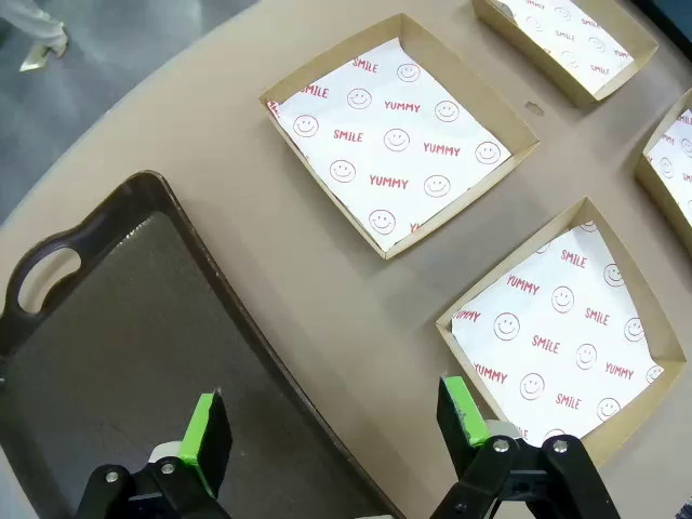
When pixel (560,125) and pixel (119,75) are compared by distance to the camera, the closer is pixel (560,125).
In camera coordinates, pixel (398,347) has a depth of 0.240 meters.
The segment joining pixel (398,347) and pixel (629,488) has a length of 0.219 meters.
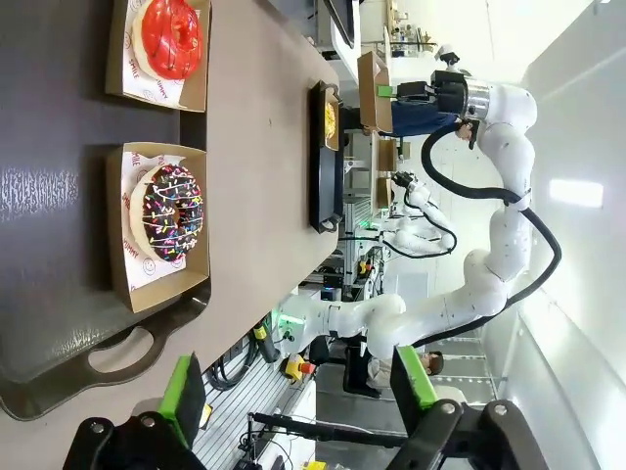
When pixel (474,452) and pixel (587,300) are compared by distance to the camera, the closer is pixel (474,452).
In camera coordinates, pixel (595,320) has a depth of 2.131 meters.
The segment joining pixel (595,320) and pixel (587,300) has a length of 0.222 meters.
